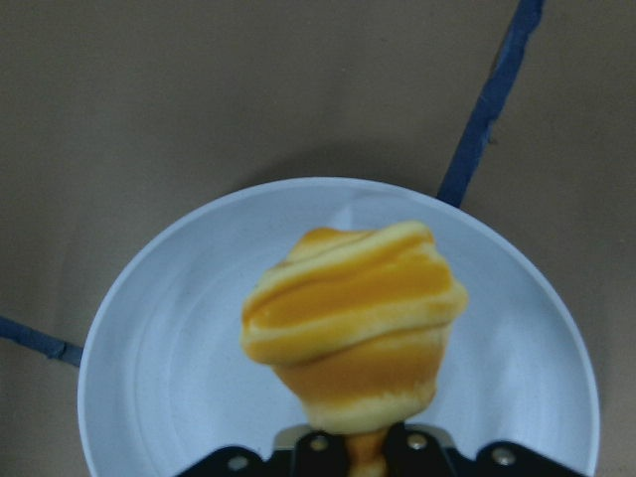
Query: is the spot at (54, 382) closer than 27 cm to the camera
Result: yes
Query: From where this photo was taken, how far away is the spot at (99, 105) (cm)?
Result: around 19.1 cm
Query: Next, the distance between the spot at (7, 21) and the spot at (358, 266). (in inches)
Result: around 7.2 in
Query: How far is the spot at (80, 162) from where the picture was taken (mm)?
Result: around 196 mm
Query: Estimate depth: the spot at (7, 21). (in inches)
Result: around 7.4 in
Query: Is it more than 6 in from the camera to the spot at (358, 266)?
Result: no
